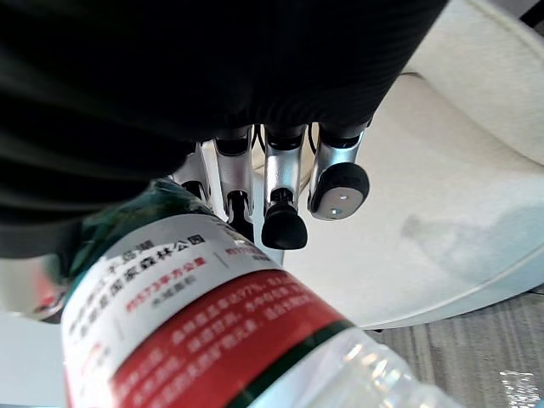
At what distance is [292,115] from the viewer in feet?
0.212

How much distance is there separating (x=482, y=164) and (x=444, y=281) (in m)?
0.156

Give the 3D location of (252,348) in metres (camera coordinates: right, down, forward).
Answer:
(-0.002, 0.028, 0.055)

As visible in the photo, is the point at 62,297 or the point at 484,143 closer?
the point at 62,297

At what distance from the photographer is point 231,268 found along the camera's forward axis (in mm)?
71

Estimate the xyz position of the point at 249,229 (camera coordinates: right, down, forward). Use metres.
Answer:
(-0.008, 0.007, 0.135)

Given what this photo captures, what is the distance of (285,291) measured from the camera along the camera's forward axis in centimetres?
6.9

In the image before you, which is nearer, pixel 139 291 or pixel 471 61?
pixel 139 291

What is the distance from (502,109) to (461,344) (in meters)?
0.585

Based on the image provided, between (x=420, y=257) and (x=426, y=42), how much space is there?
0.253 metres

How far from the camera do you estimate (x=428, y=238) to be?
33.7cm

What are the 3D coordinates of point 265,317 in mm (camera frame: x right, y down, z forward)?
(0, 24, 61)

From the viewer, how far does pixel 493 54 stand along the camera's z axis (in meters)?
0.206

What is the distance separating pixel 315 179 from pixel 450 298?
36.5 centimetres

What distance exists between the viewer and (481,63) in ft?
0.706

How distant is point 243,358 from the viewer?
5.5 cm

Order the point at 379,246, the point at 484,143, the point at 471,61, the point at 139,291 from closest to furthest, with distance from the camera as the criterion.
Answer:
the point at 139,291
the point at 471,61
the point at 484,143
the point at 379,246

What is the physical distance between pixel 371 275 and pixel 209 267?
0.397 metres

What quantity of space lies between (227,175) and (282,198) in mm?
30

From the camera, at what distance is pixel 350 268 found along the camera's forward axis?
45.0 cm

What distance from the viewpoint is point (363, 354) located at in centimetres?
6.1

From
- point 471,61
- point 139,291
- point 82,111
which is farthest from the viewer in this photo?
point 471,61

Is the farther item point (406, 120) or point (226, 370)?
point (406, 120)
